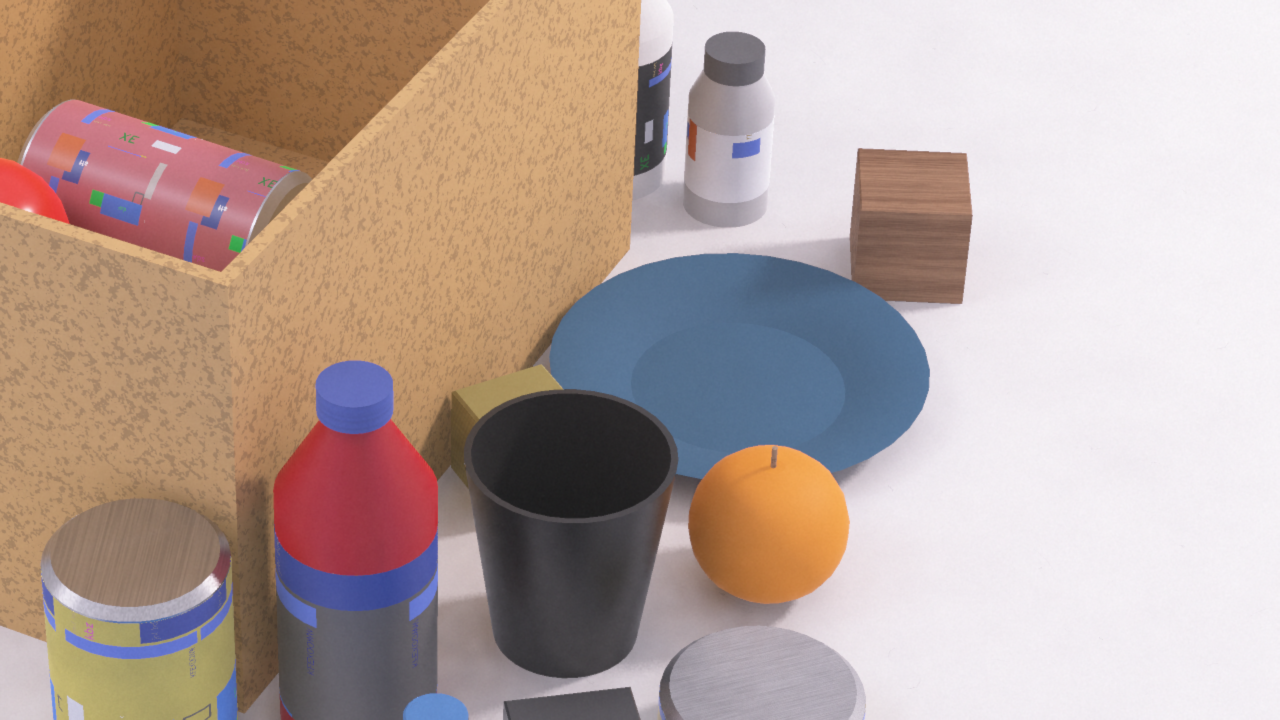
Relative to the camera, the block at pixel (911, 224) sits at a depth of 1.68 m.
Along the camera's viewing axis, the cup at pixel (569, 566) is 1.43 m out.
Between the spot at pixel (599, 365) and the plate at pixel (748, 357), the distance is 0.07 m.
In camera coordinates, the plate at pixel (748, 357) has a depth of 1.66 m.
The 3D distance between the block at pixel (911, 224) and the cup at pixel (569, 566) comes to 0.33 m.
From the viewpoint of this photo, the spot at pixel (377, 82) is 1.74 m away.
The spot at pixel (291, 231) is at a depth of 1.36 m.
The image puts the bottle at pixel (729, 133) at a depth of 1.72 m.
